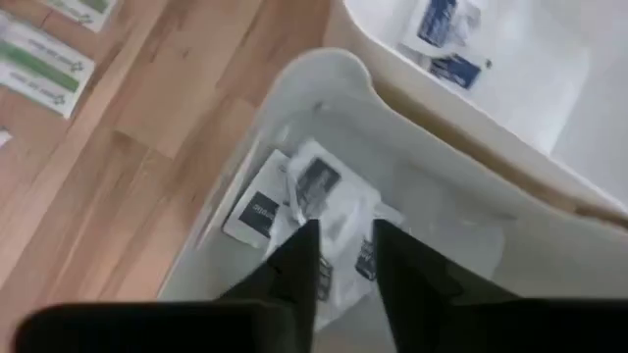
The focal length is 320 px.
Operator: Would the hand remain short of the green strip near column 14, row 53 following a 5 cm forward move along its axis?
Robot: Yes
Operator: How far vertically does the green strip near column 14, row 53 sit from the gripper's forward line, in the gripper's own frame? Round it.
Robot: About 6 cm up.
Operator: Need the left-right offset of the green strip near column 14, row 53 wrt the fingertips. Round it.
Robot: Close to 17 cm left.
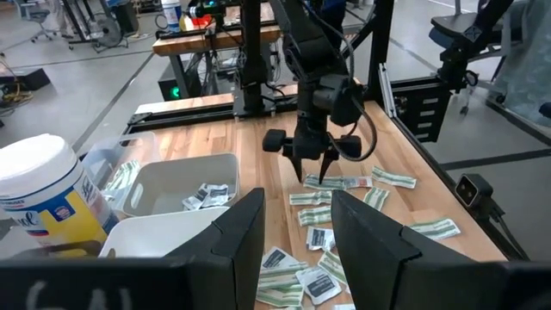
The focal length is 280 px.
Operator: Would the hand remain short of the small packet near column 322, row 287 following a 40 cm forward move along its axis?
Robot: No
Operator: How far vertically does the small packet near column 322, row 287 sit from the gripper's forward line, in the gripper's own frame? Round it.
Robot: About 26 cm down.
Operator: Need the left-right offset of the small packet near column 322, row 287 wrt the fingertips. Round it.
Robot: Close to 5 cm right.
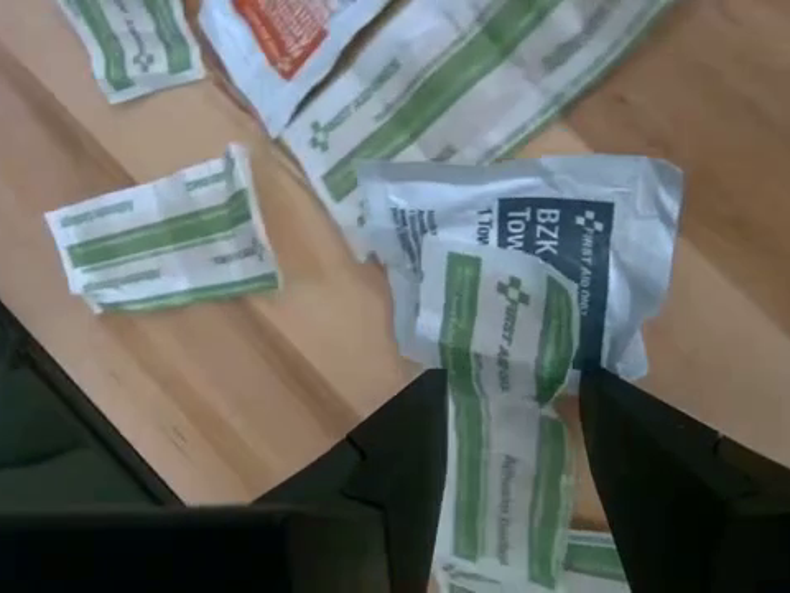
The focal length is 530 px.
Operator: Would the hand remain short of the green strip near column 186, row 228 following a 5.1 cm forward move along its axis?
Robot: No
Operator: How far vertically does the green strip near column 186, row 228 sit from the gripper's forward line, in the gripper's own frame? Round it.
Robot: About 3 cm up.
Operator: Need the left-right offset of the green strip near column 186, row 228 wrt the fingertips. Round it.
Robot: Close to 8 cm left.
